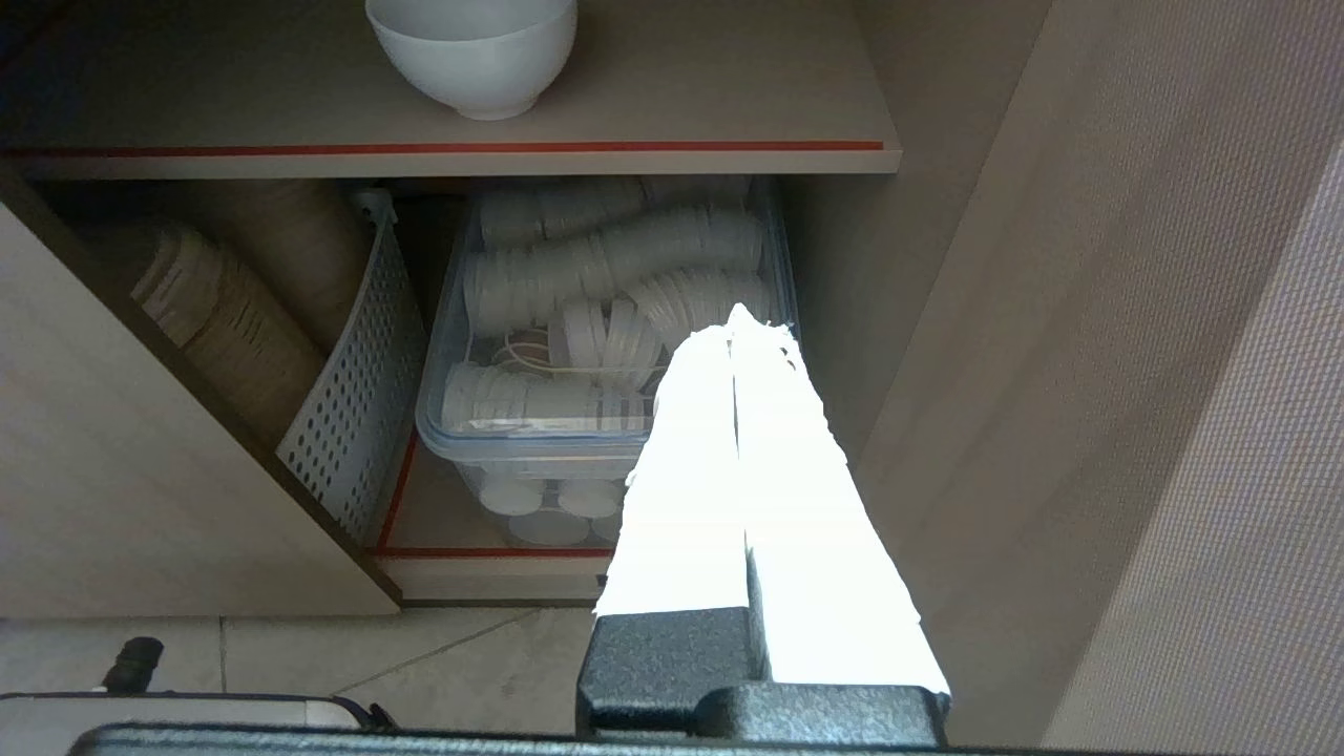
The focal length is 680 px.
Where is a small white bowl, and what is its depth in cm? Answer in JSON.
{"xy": [474, 49], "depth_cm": 34.5}
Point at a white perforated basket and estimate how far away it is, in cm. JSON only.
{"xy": [351, 419], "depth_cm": 62.9}
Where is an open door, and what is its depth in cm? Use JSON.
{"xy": [1156, 368], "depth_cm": 19.1}
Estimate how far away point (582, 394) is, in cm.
54.0
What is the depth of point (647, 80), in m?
0.429
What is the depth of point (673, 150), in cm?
38.7
